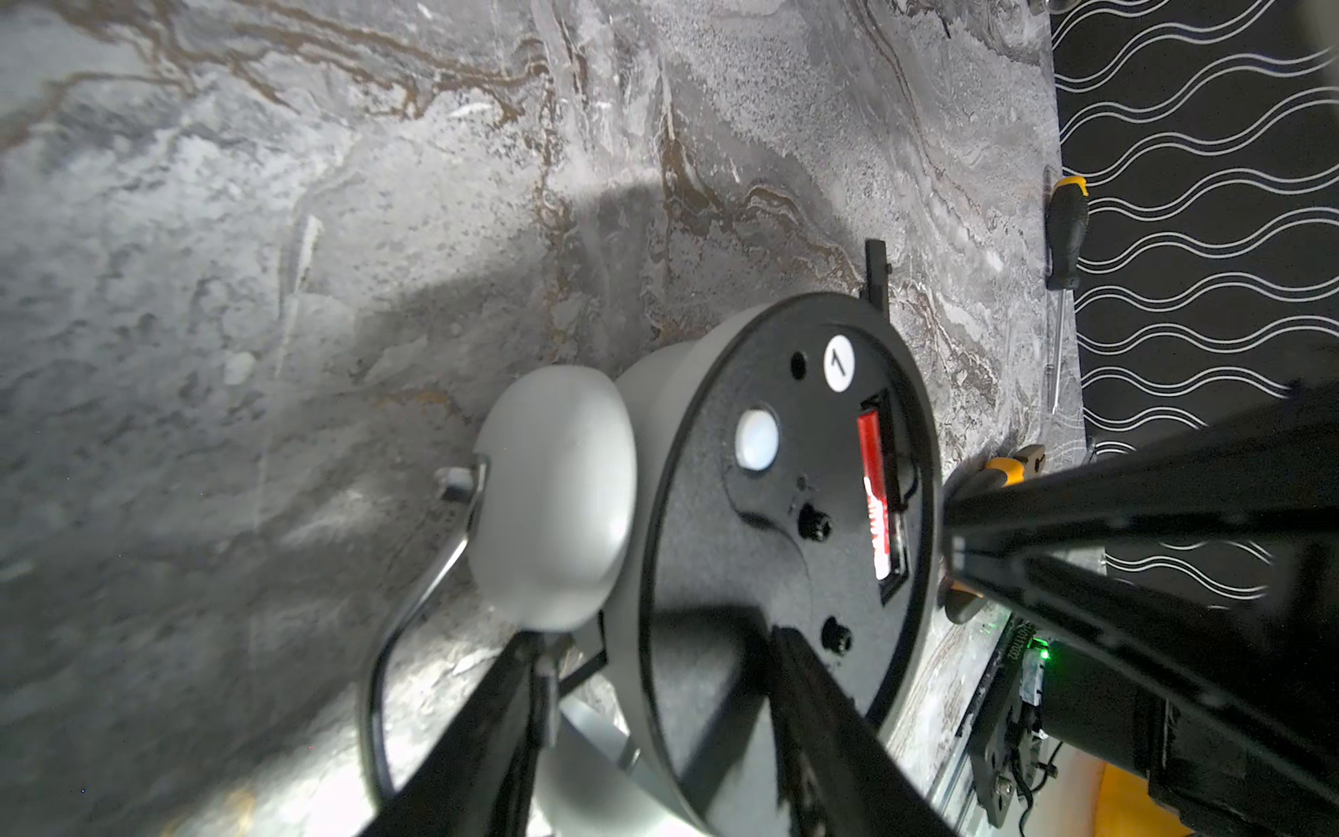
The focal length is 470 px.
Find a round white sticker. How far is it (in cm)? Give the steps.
Position in the image: (839, 356)
Edges: (837, 391), (840, 335)
Size in the image = sqrt((840 - 837)**2 + (391 - 335)**2) = 56 px
True size ~ 1.3 cm
Distance = focal length * true size / size in the image = 470 * 1.3 / 56 = 10.9 cm
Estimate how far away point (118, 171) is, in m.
0.071
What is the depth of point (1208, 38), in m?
0.394
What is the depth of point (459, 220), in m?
0.102
